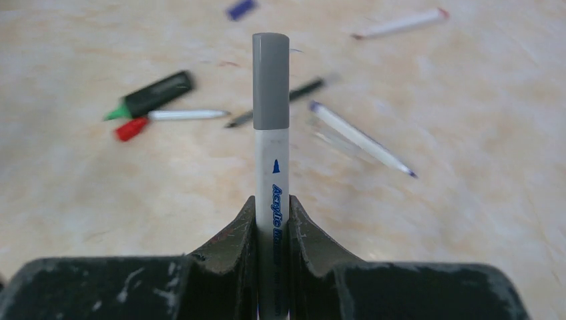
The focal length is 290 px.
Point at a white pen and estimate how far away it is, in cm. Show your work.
Pixel: (368, 145)
Opposite edges: (310, 104), (416, 177)
Apparent span = √((416 − 310)² + (177 − 104)²) = 129 px
Real span ≈ 11.9 cm
Depth = focal length × real span ÷ apparent span = 290 × 11.9 ÷ 129 = 26.8 cm
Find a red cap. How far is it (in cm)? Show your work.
Pixel: (132, 128)
Opposite edges: (116, 137), (147, 119)
Apparent span = √((147 − 116)² + (137 − 119)²) = 36 px
Real span ≈ 3.6 cm
Depth = focal length × real span ÷ apparent span = 290 × 3.6 ÷ 36 = 29.0 cm
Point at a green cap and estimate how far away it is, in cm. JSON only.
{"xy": [121, 113], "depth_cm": 29.7}
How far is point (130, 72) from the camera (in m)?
0.320
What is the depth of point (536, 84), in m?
0.257
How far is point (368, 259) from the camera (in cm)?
25.0
